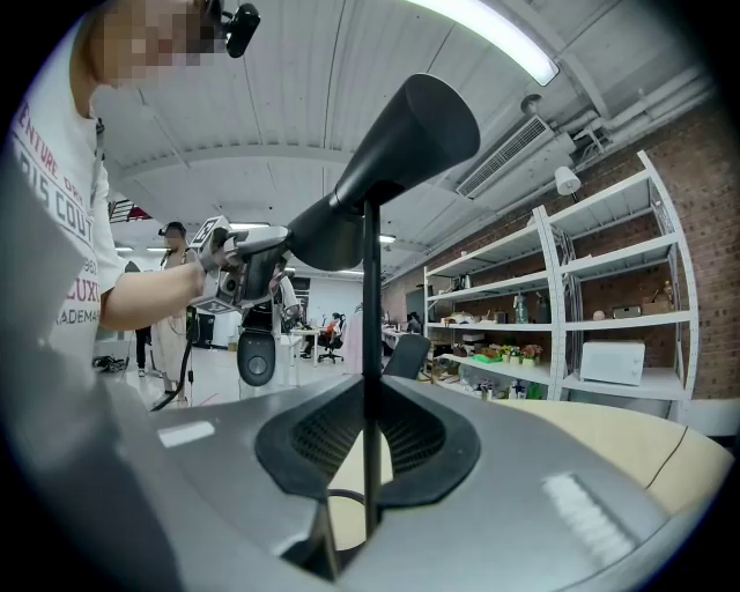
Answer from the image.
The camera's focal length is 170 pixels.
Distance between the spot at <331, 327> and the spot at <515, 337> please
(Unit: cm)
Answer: 345.1 cm
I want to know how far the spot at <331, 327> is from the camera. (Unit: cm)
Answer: 389.3 cm
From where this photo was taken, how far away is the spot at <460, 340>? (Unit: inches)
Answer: 103.8 in
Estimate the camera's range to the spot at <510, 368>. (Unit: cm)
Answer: 128.4 cm
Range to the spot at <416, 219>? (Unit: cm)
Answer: 294.2 cm
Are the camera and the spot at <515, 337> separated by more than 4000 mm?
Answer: nope
